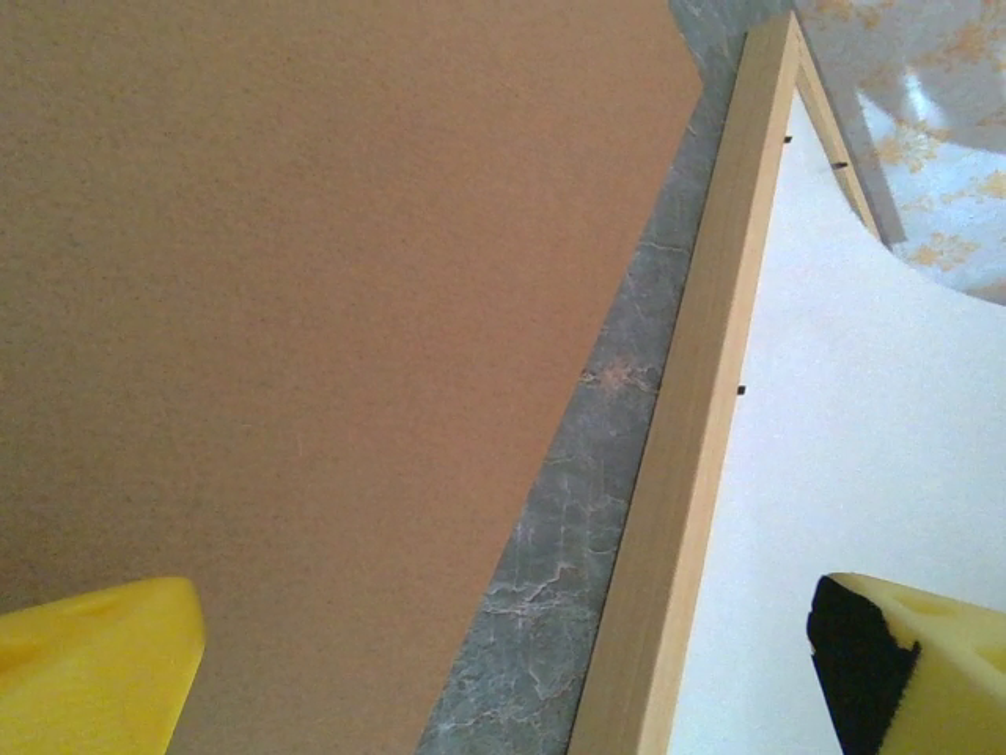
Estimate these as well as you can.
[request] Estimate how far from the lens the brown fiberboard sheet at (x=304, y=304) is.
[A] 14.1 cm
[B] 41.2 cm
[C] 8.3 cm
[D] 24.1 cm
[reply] A
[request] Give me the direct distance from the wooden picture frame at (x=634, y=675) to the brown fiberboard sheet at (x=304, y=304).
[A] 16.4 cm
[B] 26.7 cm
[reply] A
